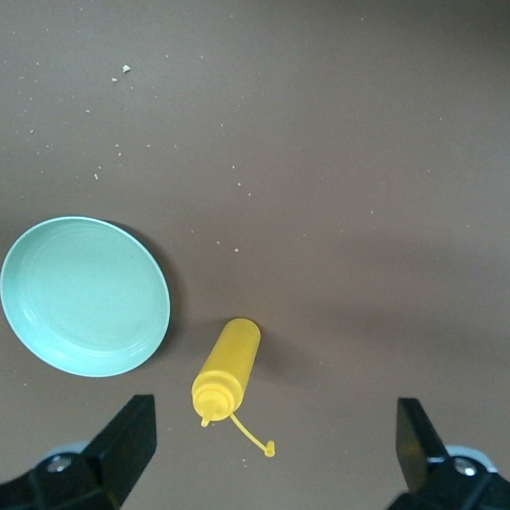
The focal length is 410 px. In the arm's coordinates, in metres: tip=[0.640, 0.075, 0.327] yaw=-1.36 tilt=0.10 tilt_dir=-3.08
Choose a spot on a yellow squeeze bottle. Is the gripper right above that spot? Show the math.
Yellow squeeze bottle: at (218, 388)
Going straight down, the gripper lands at: (299, 248)
Error right in the picture ≈ -0.068 m
Error up in the picture ≈ -0.094 m
Picture right, in the arm's axes = (cos(yaw), sin(yaw)) = (cos(-1.36), sin(-1.36)) = (0.209, -0.978)
Picture up, in the arm's axes = (-sin(yaw), cos(yaw)) = (0.978, 0.209)
Move = error right · picture right + error up · picture up = -0.068 · (0.209, -0.978) + (-0.094) · (0.978, 0.209) = (-0.106, 0.047) m
Target = tip + move = (0.640, 0.075) + (-0.106, 0.047) = (0.534, 0.122) m
Distance to move = √((-0.106)² + 0.047²) = 0.116 m
Lined up (within 0.02 m)? 0.116 ≥ 0.02, so no
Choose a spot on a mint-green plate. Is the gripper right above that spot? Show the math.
Mint-green plate: at (84, 291)
Going straight down, the gripper lands at: (299, 248)
Error right in the picture ≈ -0.261 m
Error up in the picture ≈ -0.052 m
Picture right, in the arm's axes = (cos(yaw), sin(yaw)) = (cos(-1.36), sin(-1.36)) = (0.209, -0.978)
Picture up, in the arm's axes = (-sin(yaw), cos(yaw)) = (0.978, 0.209)
Move = error right · picture right + error up · picture up = -0.261 · (0.209, -0.978) + (-0.052) · (0.978, 0.209) = (-0.105, 0.244) m
Target = tip + move = (0.640, 0.075) + (-0.105, 0.244) = (0.535, 0.319) m
Distance to move = √((-0.105)² + 0.244²) = 0.266 m
Lined up (within 0.02 m)? 0.266 ≥ 0.02, so no
